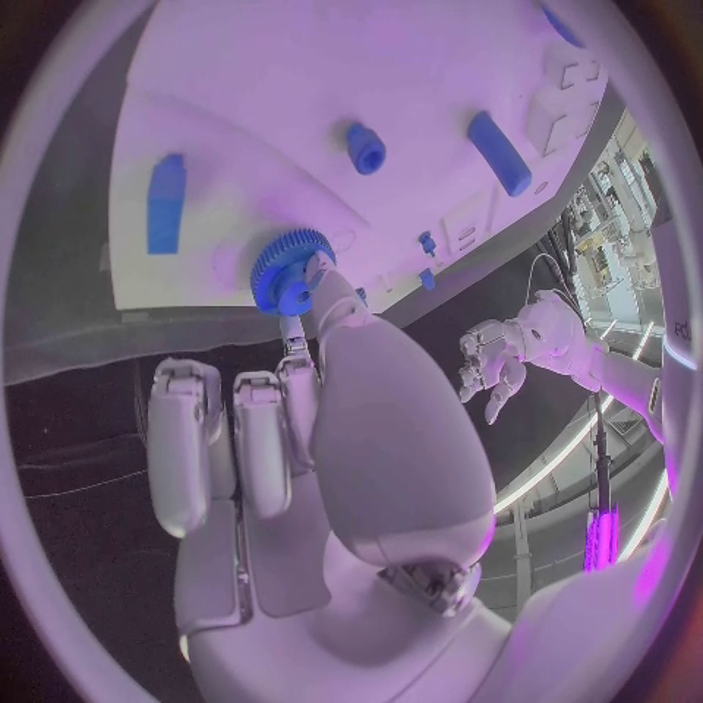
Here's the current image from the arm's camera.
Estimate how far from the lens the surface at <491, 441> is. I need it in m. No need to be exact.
0.94m
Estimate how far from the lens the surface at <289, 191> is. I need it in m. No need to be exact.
0.09m
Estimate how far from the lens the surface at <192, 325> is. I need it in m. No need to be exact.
0.15m
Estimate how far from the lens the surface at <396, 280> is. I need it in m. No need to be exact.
0.27m
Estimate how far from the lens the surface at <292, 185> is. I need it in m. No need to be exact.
0.08m
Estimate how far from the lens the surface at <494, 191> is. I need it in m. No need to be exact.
0.14m
